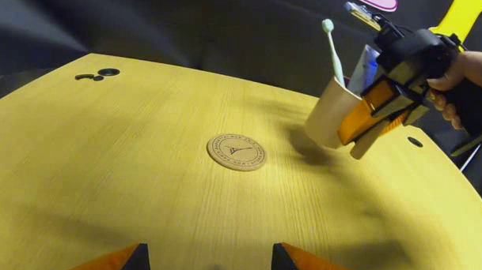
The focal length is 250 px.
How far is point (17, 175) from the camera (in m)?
0.236
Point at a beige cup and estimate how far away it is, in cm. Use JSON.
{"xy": [329, 112], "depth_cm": 33.7}
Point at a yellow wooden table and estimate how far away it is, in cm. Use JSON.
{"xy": [88, 187], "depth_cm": 25.6}
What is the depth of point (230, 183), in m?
0.313
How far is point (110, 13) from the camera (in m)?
0.526
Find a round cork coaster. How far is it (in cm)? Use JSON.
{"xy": [236, 151], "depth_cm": 37.4}
